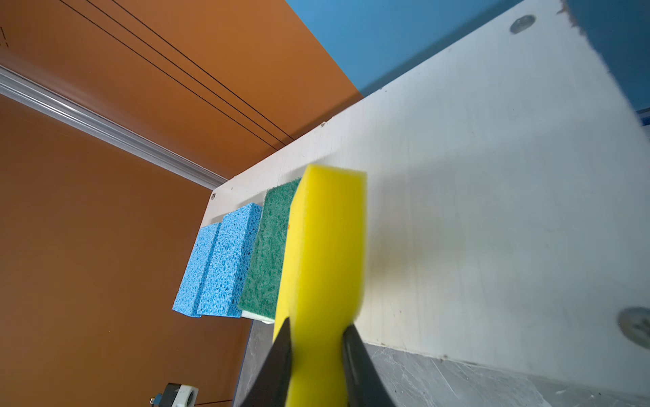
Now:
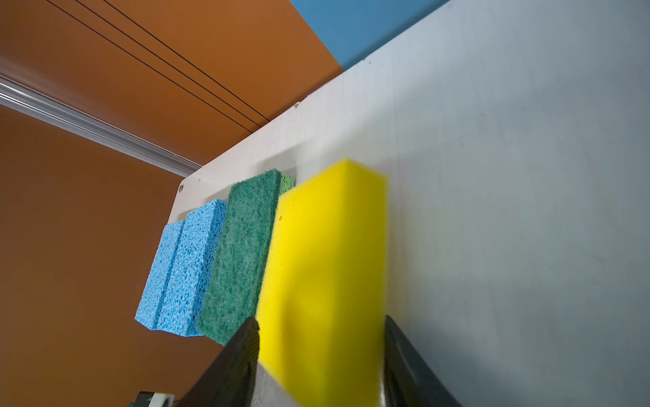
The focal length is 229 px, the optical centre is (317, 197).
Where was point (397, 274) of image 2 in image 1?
[409, 253]
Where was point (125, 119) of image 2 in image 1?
[163, 135]
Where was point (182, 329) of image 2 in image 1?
[223, 311]
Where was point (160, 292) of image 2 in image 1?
[198, 284]
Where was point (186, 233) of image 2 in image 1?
[223, 232]
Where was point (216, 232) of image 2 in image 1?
[251, 230]
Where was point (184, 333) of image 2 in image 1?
[225, 313]
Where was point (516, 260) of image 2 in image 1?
[495, 235]
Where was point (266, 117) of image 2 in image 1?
[289, 135]
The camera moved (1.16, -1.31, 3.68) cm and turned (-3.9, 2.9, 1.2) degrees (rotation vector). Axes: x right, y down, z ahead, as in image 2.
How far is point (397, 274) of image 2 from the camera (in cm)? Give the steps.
Match in image 1: (409, 253)
Lens distortion: small
Without the rotation = (409, 253) rotated by (3.9, -2.9, -1.2) degrees = (396, 234)
Disparity in y = 234 − 274 = -40 px
Pixels from centre = 234 − 197 = 37 px
Depth = (focal length × move down − pixels from centre × move ahead) ÷ disparity = (229 × (-1.31) − 37 × 3.68) ÷ (-40) = (-299.99 − 136.16) ÷ (-40) = -436.15 ÷ (-40) = 10.9 cm
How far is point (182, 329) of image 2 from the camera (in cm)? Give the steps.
Match in image 1: (223, 311)
Lens distortion: small, but non-square pixels can throw off triangulation
Estimated depth ≈ 20.0 cm
